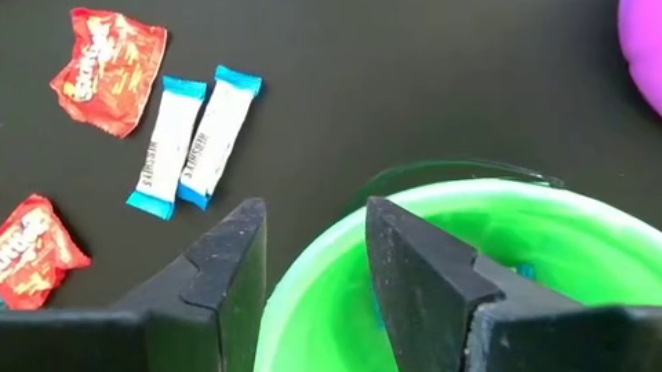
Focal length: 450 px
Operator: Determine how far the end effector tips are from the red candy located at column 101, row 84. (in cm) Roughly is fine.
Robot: approximately 26 cm
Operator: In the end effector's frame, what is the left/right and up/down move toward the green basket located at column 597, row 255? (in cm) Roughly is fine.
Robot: 10 cm to the right, 4 cm down
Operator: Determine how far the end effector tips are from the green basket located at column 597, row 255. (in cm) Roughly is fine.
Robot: approximately 11 cm
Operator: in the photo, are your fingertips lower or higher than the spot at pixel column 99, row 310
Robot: higher
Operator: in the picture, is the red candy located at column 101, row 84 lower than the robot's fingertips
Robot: no
